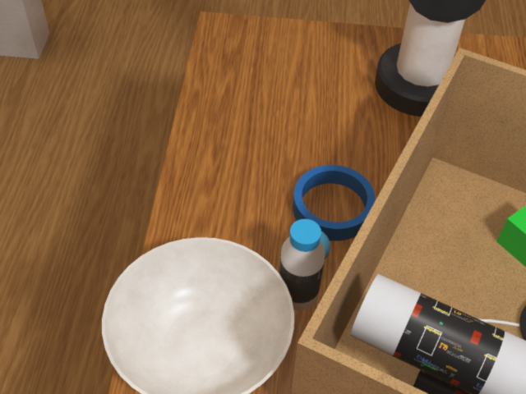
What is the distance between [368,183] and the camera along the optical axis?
867 mm

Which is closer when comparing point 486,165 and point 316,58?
point 486,165

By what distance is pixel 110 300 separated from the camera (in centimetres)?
72.4

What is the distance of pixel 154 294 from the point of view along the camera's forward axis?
0.77m

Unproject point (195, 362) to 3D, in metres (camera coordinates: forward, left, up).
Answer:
(0.744, 0.068, -0.167)

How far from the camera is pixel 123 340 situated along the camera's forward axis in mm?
729

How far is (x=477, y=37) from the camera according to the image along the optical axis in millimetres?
1074

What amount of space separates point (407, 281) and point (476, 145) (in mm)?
193

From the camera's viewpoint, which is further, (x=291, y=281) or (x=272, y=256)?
(x=272, y=256)

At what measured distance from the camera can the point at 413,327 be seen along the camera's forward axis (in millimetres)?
610

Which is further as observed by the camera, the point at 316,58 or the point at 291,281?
the point at 316,58

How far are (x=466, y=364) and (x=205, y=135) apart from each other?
18.48 inches

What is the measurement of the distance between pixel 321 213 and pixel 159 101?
1194 millimetres

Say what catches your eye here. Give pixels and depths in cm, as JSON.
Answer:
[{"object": "bottle", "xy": [302, 263], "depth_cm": 72.1}]

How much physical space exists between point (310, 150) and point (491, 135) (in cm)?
21.9

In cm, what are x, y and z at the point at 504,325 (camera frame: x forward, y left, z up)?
(77.9, -25.5, -13.6)

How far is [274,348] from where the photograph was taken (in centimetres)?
72.5

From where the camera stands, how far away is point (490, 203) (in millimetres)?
880
